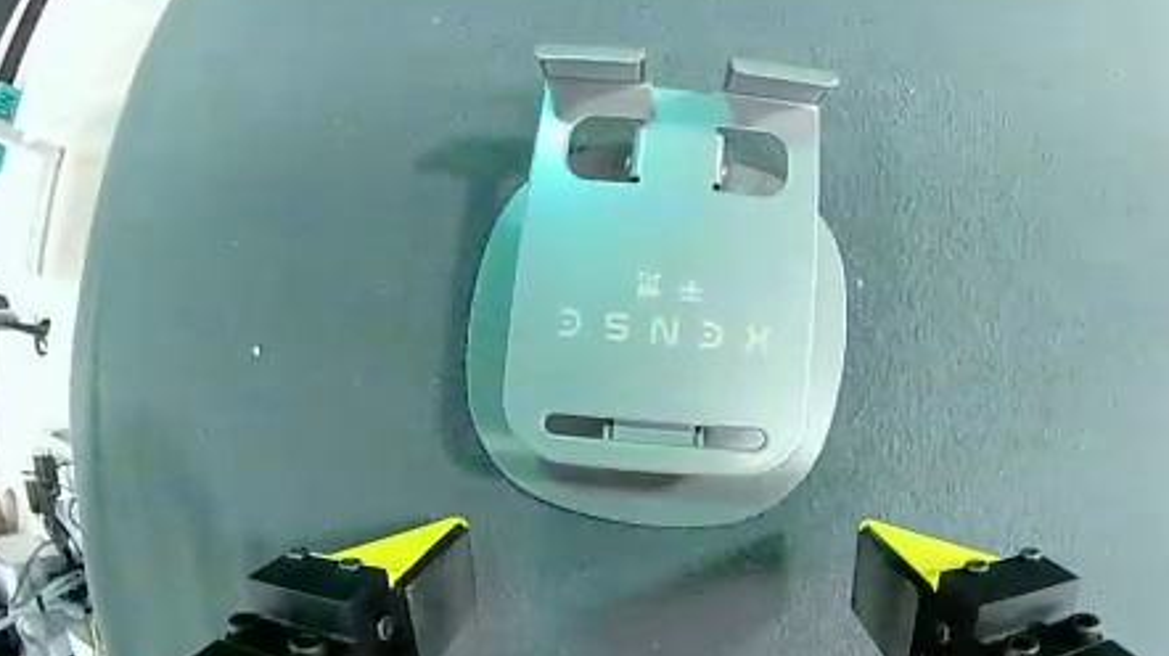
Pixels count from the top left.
| the dark table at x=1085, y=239 to the metal phone stand at x=657, y=334 dist | 13.0 cm |
| the dark table depth | 12.9 cm |
| estimated width of the metal phone stand | 8.3 cm |
